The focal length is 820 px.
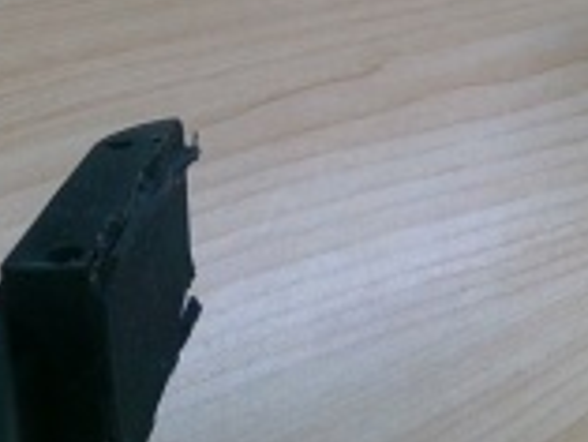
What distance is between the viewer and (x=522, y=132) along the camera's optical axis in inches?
9.54

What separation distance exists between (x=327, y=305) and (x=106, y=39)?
10.3cm

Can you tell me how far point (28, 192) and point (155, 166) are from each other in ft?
0.390

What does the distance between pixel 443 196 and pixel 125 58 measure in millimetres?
98

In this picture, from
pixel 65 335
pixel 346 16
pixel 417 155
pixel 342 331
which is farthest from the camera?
pixel 346 16

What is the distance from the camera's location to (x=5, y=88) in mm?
216

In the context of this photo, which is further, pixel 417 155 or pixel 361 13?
pixel 361 13

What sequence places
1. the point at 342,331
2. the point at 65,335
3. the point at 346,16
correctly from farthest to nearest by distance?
the point at 346,16, the point at 342,331, the point at 65,335

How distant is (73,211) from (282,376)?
111mm

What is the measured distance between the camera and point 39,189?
200mm

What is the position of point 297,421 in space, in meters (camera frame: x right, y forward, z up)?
(0.001, 0.178, -0.042)

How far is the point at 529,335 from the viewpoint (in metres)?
0.200

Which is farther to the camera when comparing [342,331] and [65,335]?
[342,331]

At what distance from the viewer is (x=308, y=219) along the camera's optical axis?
0.209 meters

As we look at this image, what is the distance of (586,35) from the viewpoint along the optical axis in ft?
0.909

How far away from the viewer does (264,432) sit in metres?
0.175

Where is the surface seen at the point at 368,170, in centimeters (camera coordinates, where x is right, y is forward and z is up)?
(2.1, 22.2, 1.4)

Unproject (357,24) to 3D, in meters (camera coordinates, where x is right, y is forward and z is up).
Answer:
(0.021, 0.259, 0.064)

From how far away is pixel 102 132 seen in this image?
0.214m

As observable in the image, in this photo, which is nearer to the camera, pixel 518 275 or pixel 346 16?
pixel 518 275

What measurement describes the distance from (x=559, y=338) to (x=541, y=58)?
10.6 centimetres

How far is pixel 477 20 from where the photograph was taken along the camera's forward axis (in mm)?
271

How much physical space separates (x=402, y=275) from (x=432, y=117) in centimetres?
5.8
